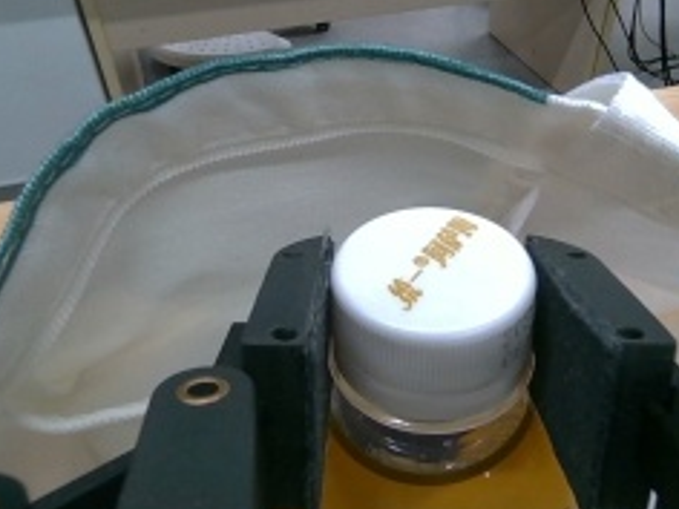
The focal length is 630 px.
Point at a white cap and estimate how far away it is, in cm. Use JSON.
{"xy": [435, 323], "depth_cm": 7.8}
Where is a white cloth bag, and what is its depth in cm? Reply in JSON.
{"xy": [274, 145], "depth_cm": 13.9}
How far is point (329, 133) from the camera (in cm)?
13.9
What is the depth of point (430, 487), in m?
0.083
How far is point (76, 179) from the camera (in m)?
0.114
